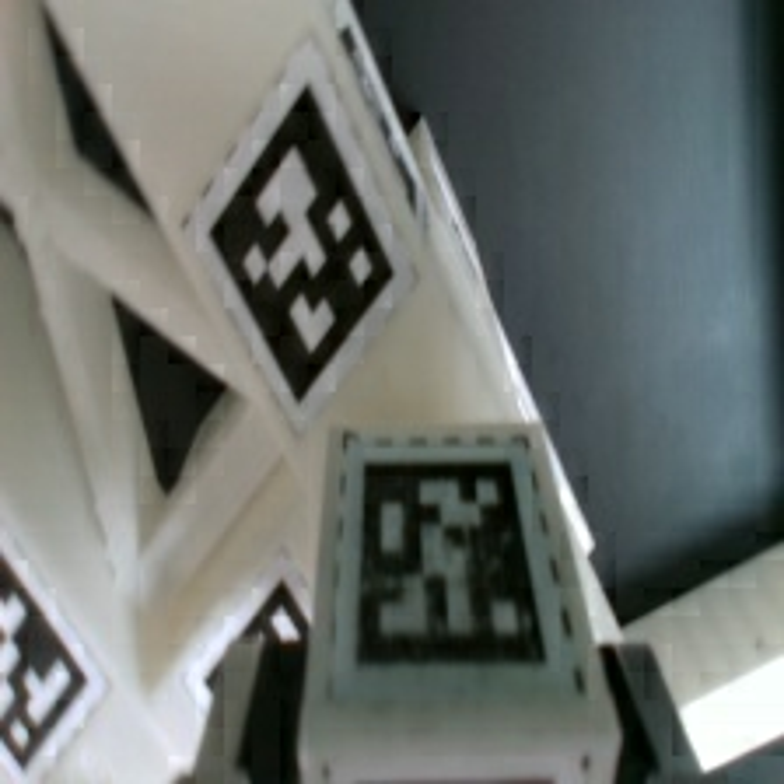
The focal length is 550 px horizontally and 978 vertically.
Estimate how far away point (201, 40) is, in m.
0.080
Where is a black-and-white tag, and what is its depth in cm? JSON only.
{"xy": [295, 232], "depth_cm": 8.5}
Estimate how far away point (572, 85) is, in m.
0.173
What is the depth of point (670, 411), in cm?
19.8
